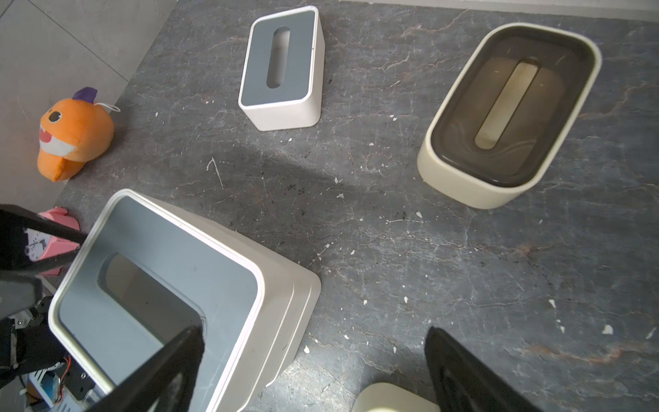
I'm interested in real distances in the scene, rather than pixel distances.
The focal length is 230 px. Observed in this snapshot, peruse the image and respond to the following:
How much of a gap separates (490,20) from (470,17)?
0.030 metres

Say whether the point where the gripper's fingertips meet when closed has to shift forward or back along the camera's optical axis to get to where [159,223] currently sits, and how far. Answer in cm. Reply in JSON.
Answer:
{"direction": "forward", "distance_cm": 9.7}

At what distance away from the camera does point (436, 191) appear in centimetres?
31.7

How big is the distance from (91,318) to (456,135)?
1.275 ft

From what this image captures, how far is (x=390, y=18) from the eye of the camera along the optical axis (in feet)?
1.353

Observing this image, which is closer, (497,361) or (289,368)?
(497,361)

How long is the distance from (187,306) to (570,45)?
0.461m

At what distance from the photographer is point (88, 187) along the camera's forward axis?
19.41 inches

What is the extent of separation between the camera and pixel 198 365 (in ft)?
0.301

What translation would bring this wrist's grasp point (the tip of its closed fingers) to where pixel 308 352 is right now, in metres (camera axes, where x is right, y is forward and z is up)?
(-0.013, 0.209, -0.128)

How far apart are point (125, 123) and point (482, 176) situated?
0.682 meters

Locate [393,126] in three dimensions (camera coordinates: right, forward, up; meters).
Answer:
(0.117, 0.357, 0.115)

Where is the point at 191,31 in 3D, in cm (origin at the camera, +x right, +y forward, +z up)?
(-29.9, 54.7, 38.7)

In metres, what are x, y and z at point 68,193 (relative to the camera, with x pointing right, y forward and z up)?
(-0.545, 0.504, 0.027)

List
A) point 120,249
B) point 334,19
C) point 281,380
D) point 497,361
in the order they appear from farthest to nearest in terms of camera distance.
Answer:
point 334,19
point 281,380
point 497,361
point 120,249

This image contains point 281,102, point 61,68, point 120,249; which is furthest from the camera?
point 61,68

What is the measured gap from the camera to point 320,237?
0.340 meters

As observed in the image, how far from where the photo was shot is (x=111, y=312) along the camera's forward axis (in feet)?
0.607

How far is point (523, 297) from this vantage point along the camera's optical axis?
0.264 meters

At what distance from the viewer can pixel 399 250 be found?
12.17 inches

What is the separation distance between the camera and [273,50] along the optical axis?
1.287 ft

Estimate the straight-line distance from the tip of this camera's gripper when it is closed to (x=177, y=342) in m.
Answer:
0.052

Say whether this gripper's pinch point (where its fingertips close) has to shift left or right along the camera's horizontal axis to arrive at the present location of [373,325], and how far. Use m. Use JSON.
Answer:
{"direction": "right", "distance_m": 0.070}

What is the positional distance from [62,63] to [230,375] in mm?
724

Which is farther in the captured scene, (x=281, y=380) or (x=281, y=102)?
(x=281, y=102)

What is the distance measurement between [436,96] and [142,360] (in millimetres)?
446

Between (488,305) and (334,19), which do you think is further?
(334,19)
